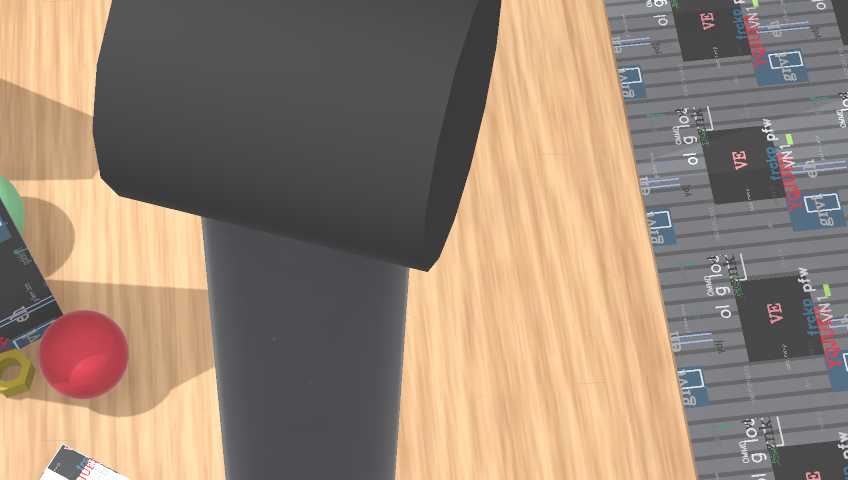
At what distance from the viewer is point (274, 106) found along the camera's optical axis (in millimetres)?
452

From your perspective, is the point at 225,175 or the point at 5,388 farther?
the point at 5,388

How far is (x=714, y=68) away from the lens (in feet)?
6.862

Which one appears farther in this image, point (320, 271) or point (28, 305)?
point (28, 305)

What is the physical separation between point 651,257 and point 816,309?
0.944 meters

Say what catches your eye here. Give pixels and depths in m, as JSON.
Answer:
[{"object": "nut", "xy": [22, 379], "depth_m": 1.003}]

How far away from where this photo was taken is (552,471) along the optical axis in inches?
38.80

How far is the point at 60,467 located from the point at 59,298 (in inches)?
5.05

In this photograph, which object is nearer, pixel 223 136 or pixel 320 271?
pixel 223 136

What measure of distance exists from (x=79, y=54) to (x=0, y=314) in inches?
9.33

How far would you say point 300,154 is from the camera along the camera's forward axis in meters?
0.457

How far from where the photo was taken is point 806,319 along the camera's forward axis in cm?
192.6

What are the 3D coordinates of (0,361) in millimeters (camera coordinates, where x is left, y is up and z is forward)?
(273, -78, 1009)

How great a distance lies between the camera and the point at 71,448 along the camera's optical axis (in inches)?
38.33

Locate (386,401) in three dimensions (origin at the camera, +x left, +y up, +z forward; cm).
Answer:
(1.4, -6.2, 60.3)

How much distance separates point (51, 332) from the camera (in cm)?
97.7

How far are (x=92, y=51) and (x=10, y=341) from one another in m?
0.236

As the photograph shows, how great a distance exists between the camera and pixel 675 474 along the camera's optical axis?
3.227 feet
